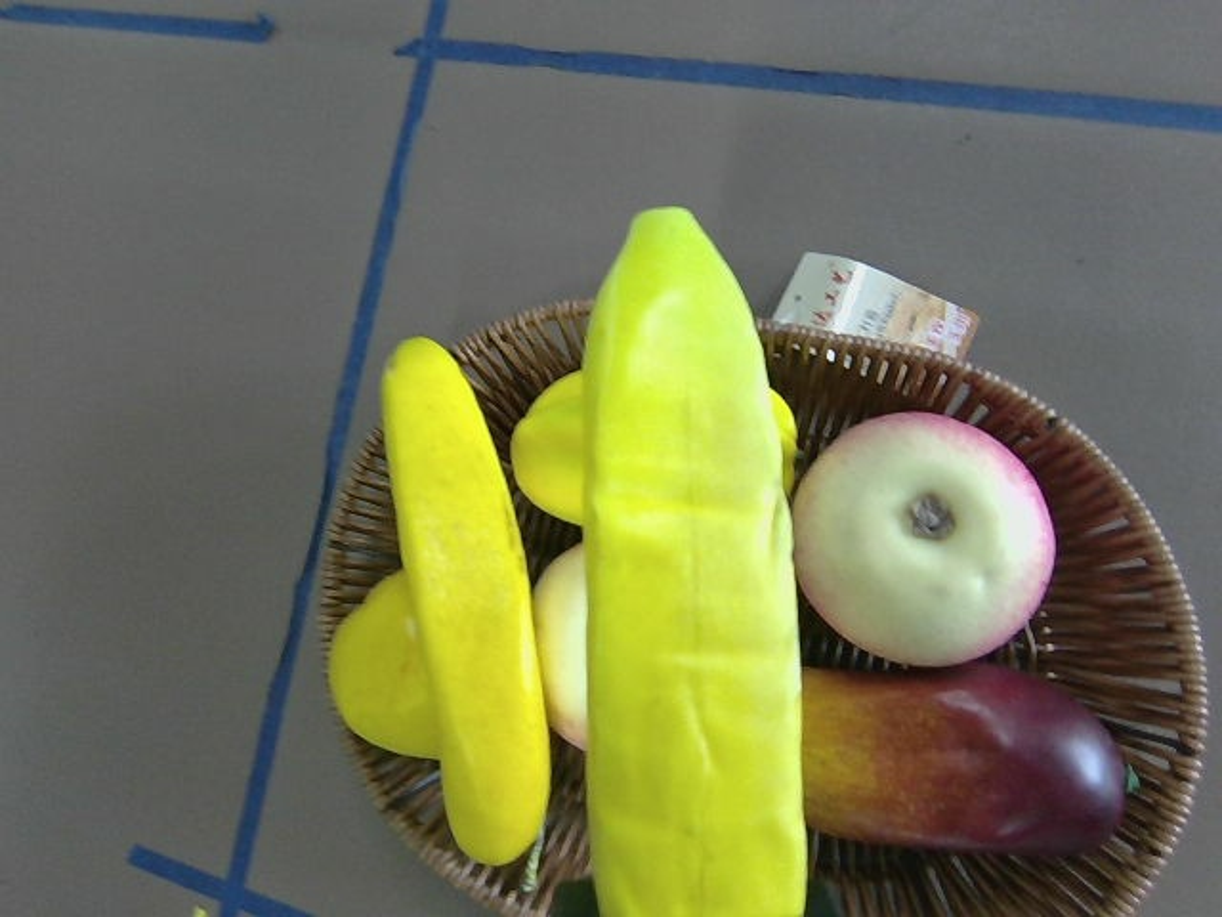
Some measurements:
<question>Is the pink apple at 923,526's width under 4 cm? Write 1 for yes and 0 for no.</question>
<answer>0</answer>
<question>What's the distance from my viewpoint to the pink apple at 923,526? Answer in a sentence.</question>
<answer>Seen from the camera, the pink apple at 923,526 lies at a depth of 26.5 cm.</answer>
